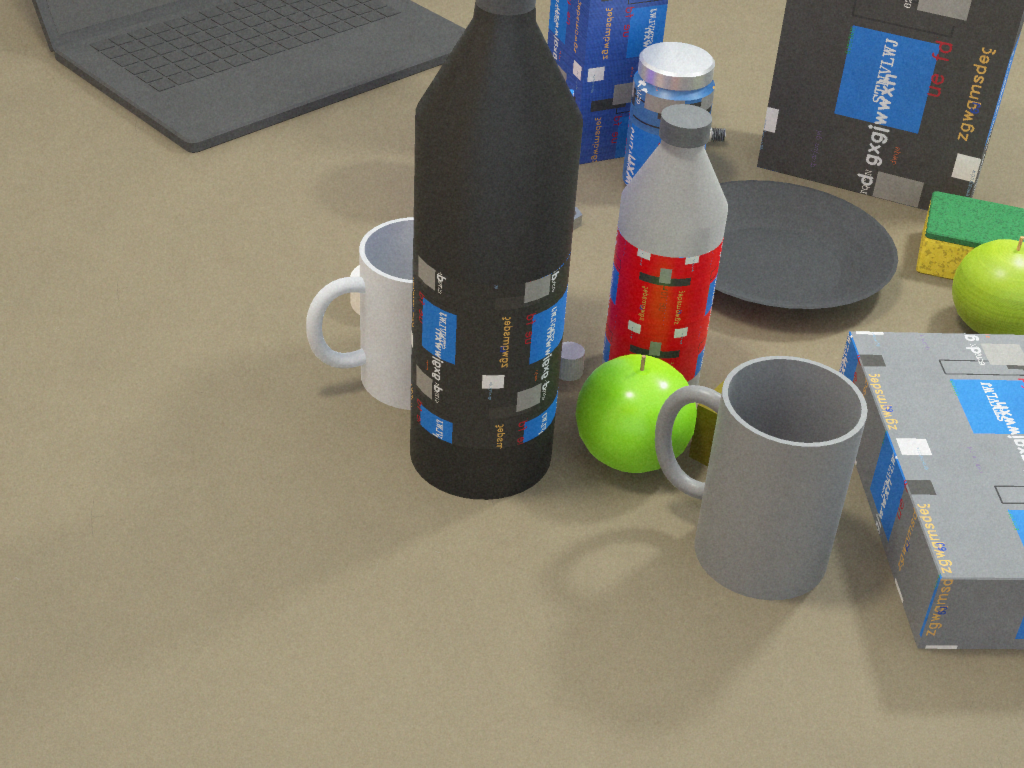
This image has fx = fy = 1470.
Input: Measure the mug located at (x=768, y=478) to the cap located at (x=571, y=361), straight line.
Output: 223 millimetres
Input: Depth reading at the cap located at (x=571, y=361)?
Output: 965 millimetres
Input: Distance of the laptop located at (x=240, y=56) from camera < 590 millimetres? (yes/no)
Output: no
Input: Which would the camera see as farther away: the mug located at (x=768, y=478) or the plate located at (x=800, y=247)?
Output: the plate
Input: How far would I have to move to get from the plate located at (x=800, y=247) to the surface at (x=762, y=289) in a straight line?
Output: 69 millimetres
Input: Answer this for the image: the surface at (x=64, y=83) closer to the camera than the surface at (x=892, y=5)? (yes/no)
Output: no
